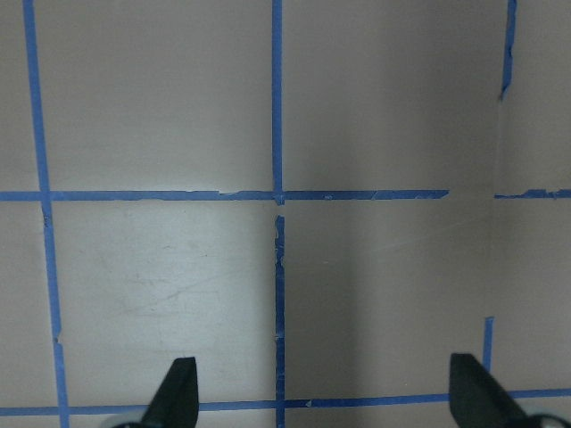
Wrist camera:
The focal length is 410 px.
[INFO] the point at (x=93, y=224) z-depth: 431mm.
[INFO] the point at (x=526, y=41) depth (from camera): 434mm.
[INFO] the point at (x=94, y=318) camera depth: 445mm.
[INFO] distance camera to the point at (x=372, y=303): 463mm.
